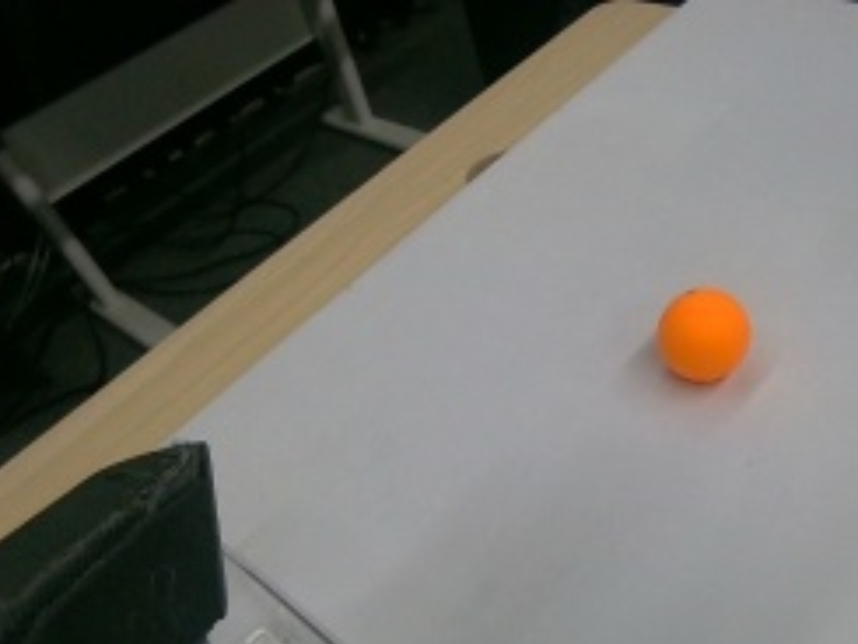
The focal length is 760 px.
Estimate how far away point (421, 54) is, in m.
2.143
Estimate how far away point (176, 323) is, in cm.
156.3
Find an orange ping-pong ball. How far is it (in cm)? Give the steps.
Location: (702, 323)
Opposite edges: (705, 288), (705, 383)
Span in the image = 383 - 288 = 95 px
Actual span ≈ 4.1 cm
Distance from the camera = focal length * actual span / span in the image = 760 * 4.1 / 95 = 32.8 cm
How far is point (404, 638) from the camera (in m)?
0.295
